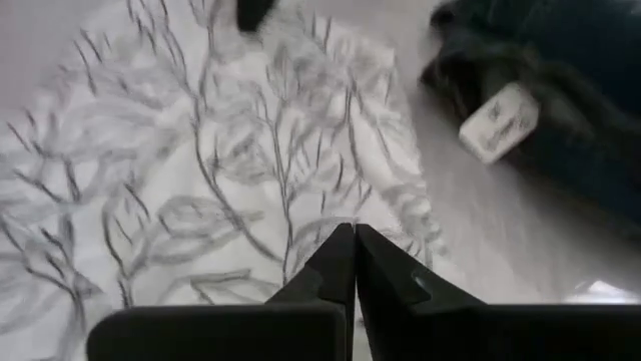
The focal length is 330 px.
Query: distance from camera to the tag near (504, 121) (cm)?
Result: The distance from the camera to the tag near (504, 121) is 23.4 cm.
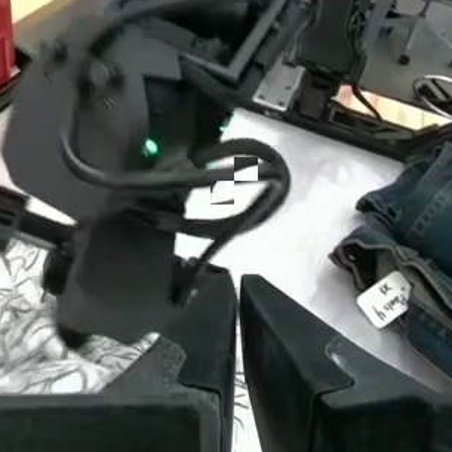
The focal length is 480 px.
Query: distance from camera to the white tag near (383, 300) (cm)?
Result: The distance from the camera to the white tag near (383, 300) is 45.2 cm.
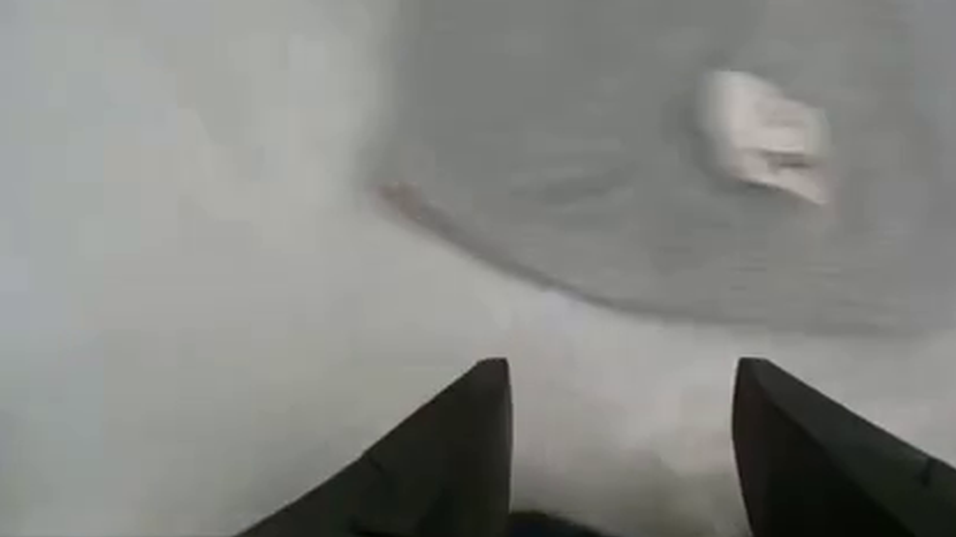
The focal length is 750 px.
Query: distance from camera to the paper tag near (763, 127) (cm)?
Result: The distance from the camera to the paper tag near (763, 127) is 25.3 cm.
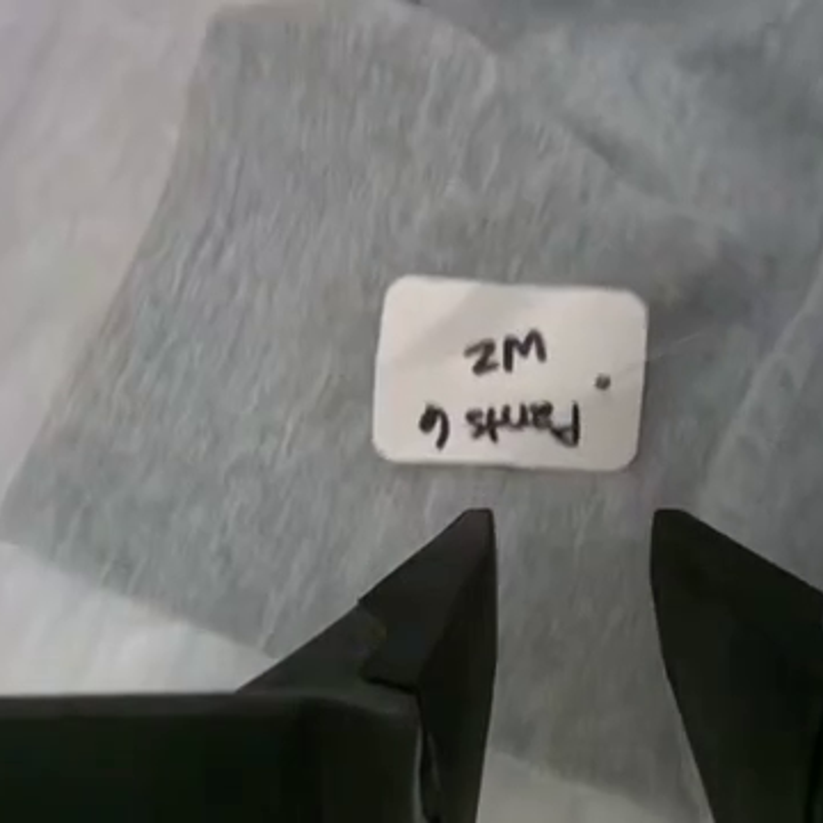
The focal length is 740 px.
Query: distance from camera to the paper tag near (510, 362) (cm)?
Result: The distance from the camera to the paper tag near (510, 362) is 15.7 cm.
